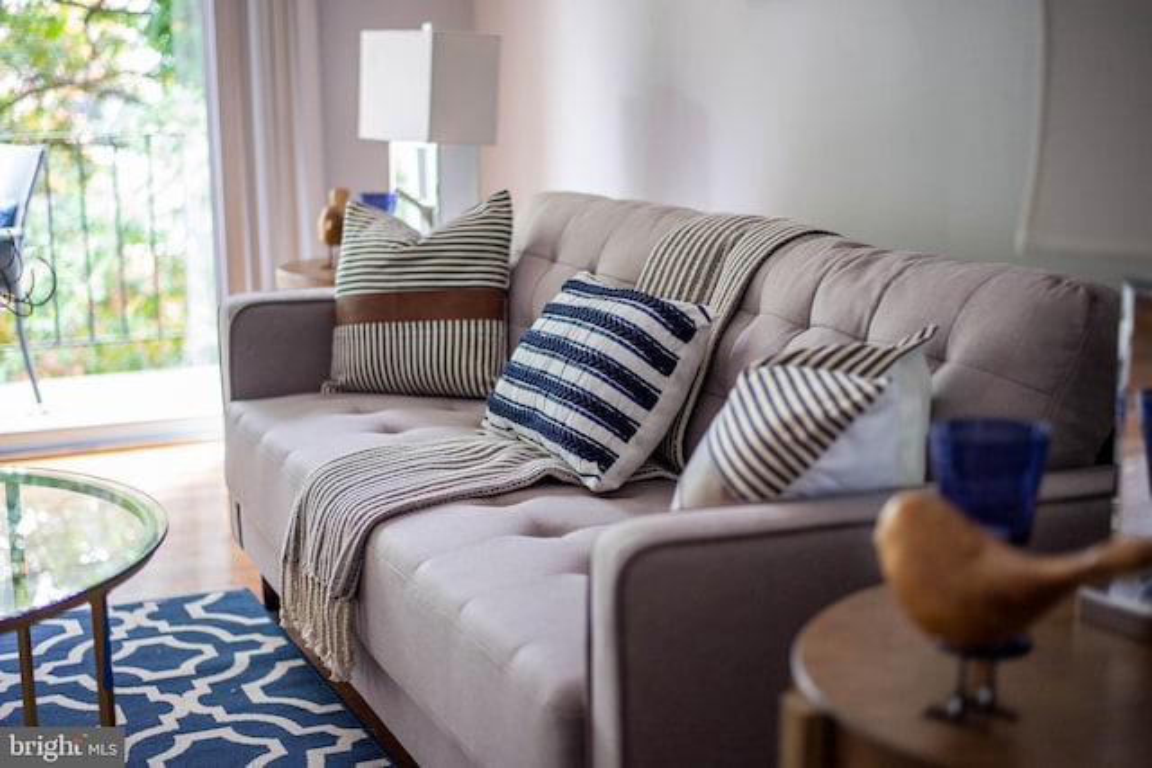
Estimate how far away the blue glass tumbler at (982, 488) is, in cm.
127.9
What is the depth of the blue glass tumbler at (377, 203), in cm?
398.2
